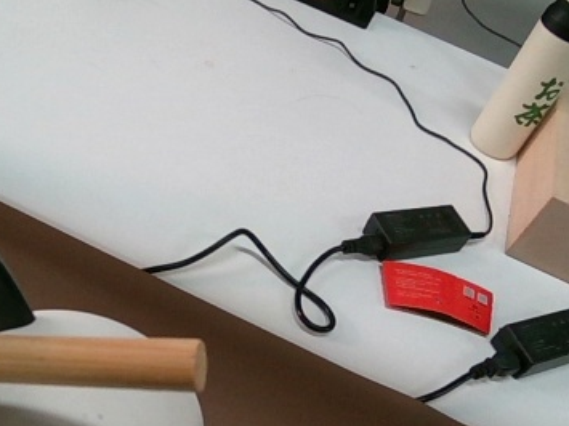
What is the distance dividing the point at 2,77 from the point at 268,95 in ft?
1.035

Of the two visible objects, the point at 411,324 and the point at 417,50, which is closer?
the point at 411,324

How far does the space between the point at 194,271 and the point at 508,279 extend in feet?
1.133

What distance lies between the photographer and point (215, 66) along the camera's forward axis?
81.2 cm

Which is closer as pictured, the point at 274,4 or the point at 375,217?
the point at 375,217

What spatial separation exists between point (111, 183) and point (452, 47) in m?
0.659

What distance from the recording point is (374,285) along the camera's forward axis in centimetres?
61.9

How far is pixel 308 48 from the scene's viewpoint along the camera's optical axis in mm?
909

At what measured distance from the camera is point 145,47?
797 mm

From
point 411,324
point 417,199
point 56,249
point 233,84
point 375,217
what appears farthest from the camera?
point 233,84

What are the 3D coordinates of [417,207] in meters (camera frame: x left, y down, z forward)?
(-0.151, -0.005, 0.725)

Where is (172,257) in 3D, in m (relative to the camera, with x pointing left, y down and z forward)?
(0.104, 0.041, 0.570)

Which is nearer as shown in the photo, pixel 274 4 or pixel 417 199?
pixel 417 199

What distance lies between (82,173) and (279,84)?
315 mm

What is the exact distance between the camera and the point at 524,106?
79.7cm

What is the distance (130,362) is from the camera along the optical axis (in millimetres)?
109

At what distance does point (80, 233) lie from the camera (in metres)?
0.559

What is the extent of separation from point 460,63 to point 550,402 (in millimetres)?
597

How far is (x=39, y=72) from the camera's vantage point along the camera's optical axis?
0.704 metres

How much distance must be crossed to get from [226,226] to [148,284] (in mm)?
114

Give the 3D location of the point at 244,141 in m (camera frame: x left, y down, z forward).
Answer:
(0.047, -0.081, 0.719)

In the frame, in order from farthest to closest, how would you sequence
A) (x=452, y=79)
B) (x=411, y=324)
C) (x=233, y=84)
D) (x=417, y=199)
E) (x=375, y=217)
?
1. (x=452, y=79)
2. (x=233, y=84)
3. (x=417, y=199)
4. (x=375, y=217)
5. (x=411, y=324)

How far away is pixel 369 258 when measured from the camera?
2.109 ft
